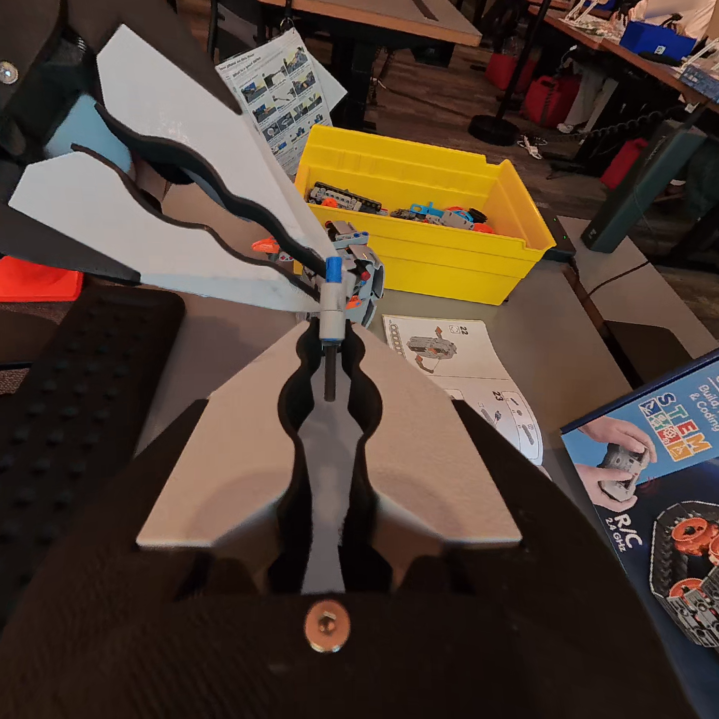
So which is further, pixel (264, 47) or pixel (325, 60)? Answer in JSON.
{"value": "pixel (325, 60)"}

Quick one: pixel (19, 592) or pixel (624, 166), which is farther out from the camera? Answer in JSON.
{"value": "pixel (624, 166)"}

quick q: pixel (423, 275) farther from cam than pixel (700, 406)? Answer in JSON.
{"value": true}

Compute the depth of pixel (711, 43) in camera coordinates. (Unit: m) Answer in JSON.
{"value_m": 1.92}

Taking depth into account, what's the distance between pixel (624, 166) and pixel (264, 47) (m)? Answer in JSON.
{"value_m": 2.46}

